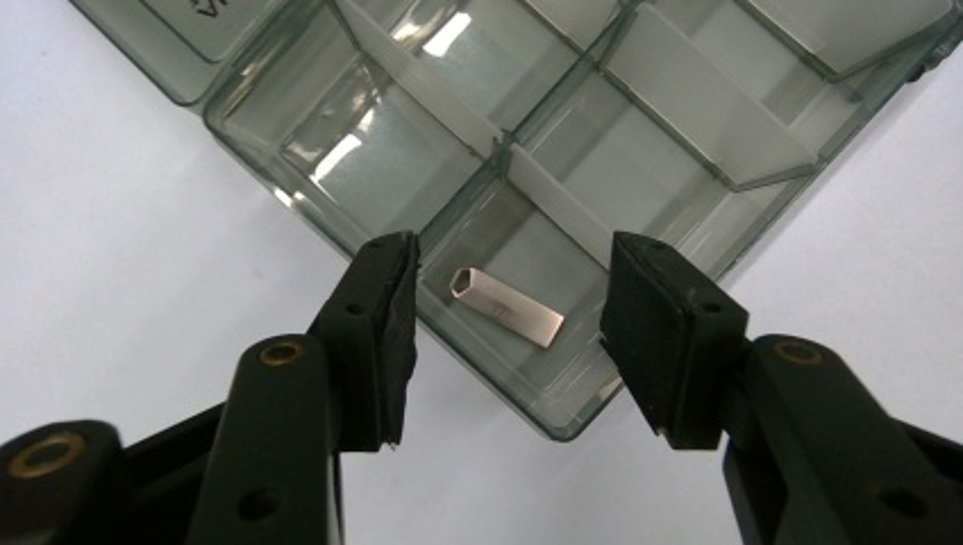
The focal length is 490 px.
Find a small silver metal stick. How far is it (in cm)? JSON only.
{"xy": [507, 307], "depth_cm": 16.5}
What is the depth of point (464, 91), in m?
0.165
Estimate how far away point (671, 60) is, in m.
0.133
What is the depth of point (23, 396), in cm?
16.9
